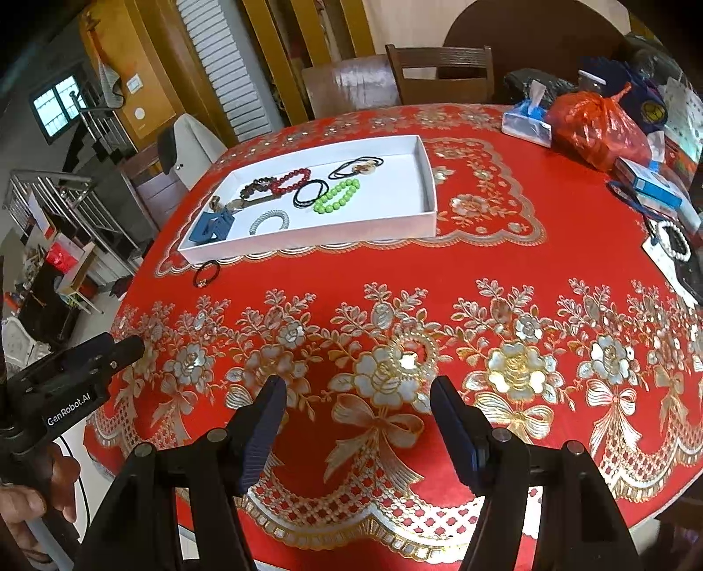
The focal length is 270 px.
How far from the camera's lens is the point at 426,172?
30.0cm

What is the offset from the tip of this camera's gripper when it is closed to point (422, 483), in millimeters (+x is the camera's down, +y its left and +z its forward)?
(81, -45, 25)

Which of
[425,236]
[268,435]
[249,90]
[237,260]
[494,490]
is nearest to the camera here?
[494,490]

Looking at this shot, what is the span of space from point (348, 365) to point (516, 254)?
0.197 m

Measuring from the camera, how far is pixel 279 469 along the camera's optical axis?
178 mm

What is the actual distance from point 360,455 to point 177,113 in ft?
4.512

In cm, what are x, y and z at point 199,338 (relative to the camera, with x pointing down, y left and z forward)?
(3.0, 17.0, 26.3)

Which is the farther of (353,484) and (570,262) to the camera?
(570,262)

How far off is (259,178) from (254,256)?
0.216 metres

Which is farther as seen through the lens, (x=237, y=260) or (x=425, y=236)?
(x=237, y=260)

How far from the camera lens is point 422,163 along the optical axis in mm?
343

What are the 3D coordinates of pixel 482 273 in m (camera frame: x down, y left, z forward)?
(-0.036, -0.119, 0.232)

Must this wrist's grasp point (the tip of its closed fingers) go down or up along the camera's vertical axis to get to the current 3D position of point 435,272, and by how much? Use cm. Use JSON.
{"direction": "up", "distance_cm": 7.3}

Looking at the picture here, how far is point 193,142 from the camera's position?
0.710 m

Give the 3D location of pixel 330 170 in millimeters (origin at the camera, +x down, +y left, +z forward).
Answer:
(-221, 37, 382)

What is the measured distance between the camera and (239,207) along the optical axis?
0.376m

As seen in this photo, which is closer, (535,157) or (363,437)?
(363,437)

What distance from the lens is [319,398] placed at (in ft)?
0.669

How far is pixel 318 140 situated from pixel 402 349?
1.593ft

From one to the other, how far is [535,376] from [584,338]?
67 mm

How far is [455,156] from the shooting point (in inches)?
13.84

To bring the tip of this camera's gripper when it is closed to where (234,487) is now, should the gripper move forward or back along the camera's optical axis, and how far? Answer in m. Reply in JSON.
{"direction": "back", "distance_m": 0.068}

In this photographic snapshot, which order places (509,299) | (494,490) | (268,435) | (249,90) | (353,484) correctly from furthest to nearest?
(249,90) > (509,299) > (353,484) > (268,435) > (494,490)

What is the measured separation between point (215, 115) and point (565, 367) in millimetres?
1413

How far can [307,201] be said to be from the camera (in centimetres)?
33.4

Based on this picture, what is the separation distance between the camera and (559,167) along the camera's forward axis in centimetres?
30.4

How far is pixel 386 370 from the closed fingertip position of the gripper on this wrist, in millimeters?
80
